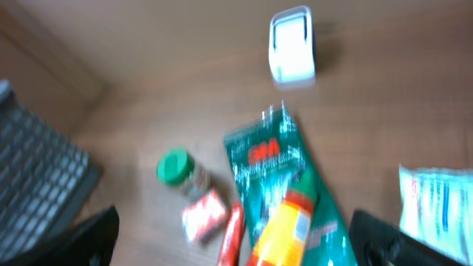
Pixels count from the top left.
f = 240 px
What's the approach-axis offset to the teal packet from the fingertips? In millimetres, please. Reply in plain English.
The remaining forward travel before the fingers are even with the teal packet is 297 mm.

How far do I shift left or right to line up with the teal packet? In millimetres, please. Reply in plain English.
Seen from the wrist camera, the teal packet is offset from the fingertips by 55 mm right.

